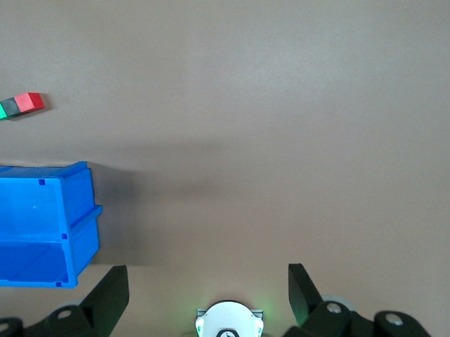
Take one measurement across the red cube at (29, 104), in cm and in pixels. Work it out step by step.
Real size ≈ 4.0 cm
Opposite edges: (26, 93), (32, 111)
Apparent size = √((32 − 26)² + (111 − 93)²) = 19 px
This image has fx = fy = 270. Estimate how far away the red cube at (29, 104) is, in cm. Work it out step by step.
Distance = focal length × real size ÷ apparent size = 270 × 4.0 ÷ 19 = 56.8 cm
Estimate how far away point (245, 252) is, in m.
0.70
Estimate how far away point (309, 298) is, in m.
0.11
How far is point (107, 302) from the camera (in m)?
0.12
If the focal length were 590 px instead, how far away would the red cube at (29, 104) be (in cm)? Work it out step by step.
Distance = focal length × real size ÷ apparent size = 590 × 4.0 ÷ 19 = 124.2 cm
